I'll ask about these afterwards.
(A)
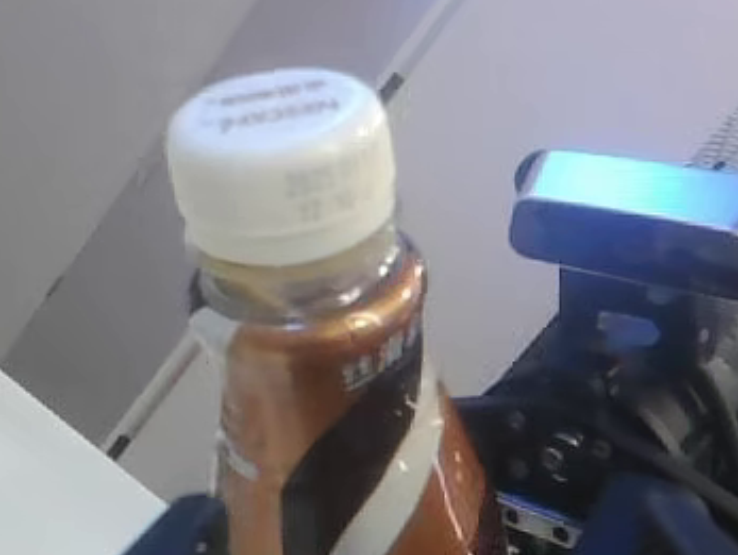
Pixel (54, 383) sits 191.7 centimeters from the camera.
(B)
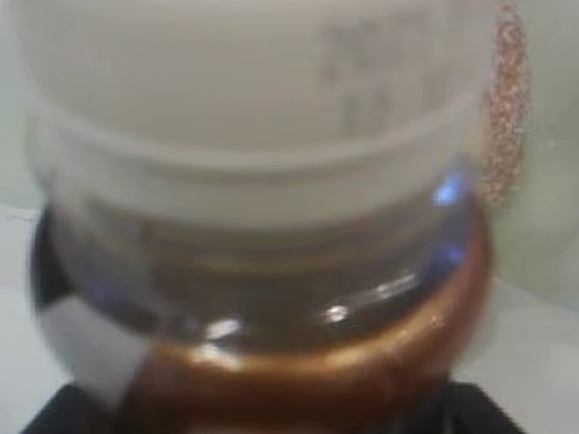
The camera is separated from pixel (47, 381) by 22.6 centimeters.
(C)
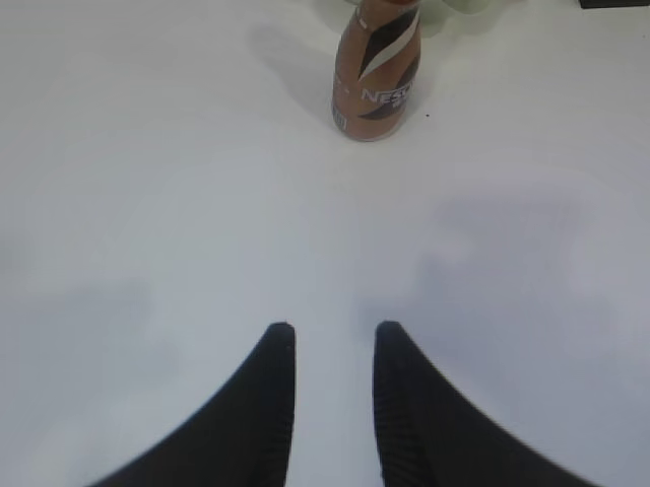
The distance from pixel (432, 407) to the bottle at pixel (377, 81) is 28.3 centimeters.
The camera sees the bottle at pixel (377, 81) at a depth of 33.4 centimeters.
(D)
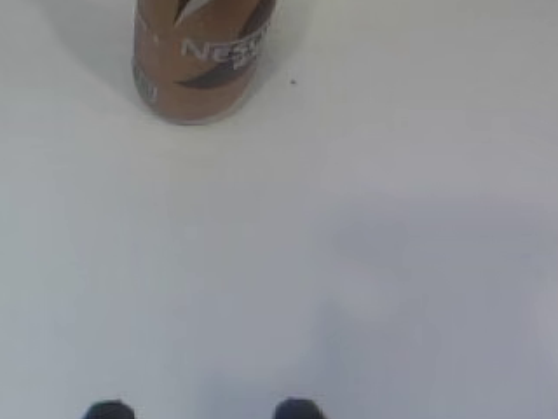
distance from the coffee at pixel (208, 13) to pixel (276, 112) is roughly 9.5 centimeters
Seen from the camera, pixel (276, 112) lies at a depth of 42.3 centimeters.
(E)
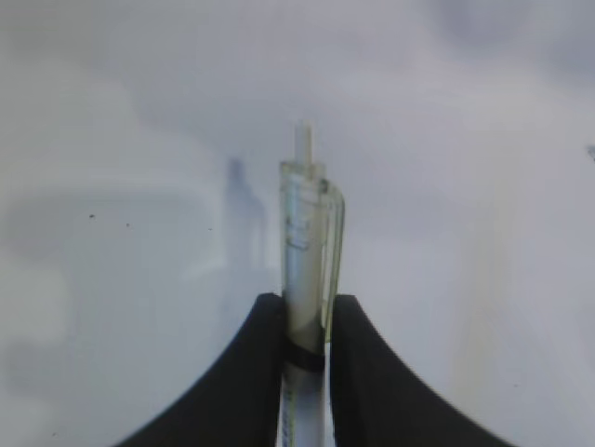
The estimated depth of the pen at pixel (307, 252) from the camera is 10.7 centimeters.
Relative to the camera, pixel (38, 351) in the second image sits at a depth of 23.2 centimeters.
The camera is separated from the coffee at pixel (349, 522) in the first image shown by 15.3 centimeters.
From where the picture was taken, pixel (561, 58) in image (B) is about 29.3 centimeters away.
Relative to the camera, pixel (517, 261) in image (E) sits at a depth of 18.4 centimeters.
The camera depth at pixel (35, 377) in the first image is 194.7 centimeters.
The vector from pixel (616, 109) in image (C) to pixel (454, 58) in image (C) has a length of 14.4 centimeters.
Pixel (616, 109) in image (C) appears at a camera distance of 43.0 centimeters.
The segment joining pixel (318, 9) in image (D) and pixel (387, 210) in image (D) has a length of 11.9 centimeters.
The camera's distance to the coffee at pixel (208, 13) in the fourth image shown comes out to 33.7 centimeters.
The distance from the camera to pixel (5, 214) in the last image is 19.9 centimeters.
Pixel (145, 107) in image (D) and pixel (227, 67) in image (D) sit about 6.0 centimeters from each other.
